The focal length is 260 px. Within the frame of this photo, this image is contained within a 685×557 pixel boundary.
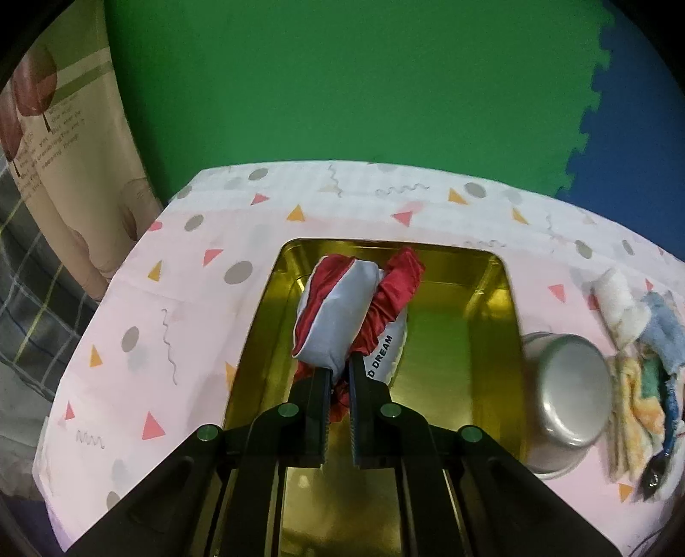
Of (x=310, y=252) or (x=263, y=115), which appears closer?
(x=310, y=252)

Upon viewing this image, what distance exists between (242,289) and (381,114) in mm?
281

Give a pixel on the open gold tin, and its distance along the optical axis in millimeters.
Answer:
[492,326], 180 millimeters

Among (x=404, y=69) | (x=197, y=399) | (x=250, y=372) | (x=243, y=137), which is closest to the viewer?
(x=250, y=372)

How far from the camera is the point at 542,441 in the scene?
4.52 inches

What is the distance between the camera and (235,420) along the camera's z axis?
0.139 m

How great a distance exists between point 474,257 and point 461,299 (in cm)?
4.3

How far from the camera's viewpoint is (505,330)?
0.159 meters

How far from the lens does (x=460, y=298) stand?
0.213 meters

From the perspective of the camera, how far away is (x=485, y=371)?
17.3cm

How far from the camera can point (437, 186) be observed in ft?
1.004

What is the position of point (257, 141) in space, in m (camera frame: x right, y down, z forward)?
(-0.135, -0.243, 0.365)

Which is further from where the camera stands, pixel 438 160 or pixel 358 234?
pixel 438 160

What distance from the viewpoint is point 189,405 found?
0.178 meters

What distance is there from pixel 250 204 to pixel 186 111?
0.855ft

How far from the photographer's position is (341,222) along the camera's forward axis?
0.926 ft

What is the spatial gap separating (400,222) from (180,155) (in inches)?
18.02

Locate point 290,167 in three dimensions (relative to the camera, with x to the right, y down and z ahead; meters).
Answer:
(-0.076, -0.186, 0.364)
